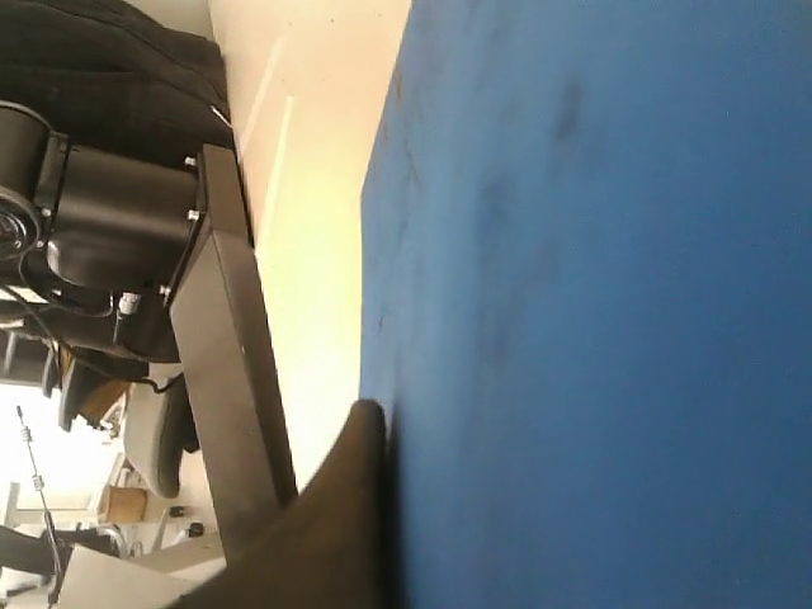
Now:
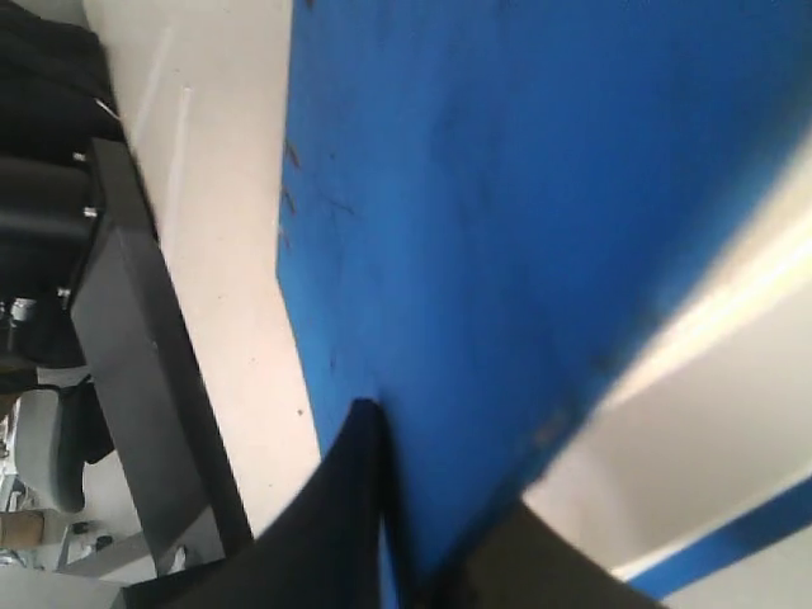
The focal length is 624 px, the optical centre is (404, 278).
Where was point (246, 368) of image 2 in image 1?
[320, 385]
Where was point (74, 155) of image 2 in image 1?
[186, 159]
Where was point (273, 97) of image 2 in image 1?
[369, 107]
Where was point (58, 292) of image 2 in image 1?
[160, 290]
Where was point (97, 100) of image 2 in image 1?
[212, 108]
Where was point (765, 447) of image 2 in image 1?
out of view
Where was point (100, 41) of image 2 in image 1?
[222, 51]
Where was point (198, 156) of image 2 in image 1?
[295, 165]
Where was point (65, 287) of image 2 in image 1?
[166, 285]
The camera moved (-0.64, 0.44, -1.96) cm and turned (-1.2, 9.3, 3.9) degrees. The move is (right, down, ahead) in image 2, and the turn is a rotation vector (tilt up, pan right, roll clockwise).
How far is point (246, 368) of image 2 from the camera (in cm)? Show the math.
Same point in image 1: (320, 385)
Lens distortion: small
Corrected for the turn = (320, 385) rotated by (1.2, -9.3, -3.9) degrees = (222, 384)
Disparity in x = 222 - 246 = -24 px
Pixels from centre = 222 - 404 = -182 px
Depth = (focal length * move right - pixels from centre * move ahead) / disparity = (624 * (-0.64) - (-182) * (-1.96)) / (-24) = (-399.36 - 356.72) / (-24) = -756.08 / (-24) = 31.5 cm
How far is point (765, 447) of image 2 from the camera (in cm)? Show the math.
Same point in image 1: out of view, so can't triangulate
Estimated depth: about 12.6 cm
